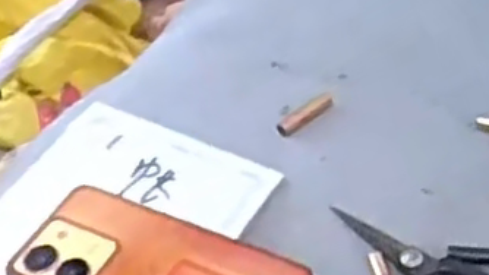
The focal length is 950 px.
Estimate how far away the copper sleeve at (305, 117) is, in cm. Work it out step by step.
Endpoints: (278, 132), (331, 95)
Real span ≈ 4.4 cm
Span in pixels = √((331 - 278)² + (132 - 95)²) = 65 px
Depth = focal length × real span / span in pixels = 950 × 4.4 / 65 = 64.3 cm
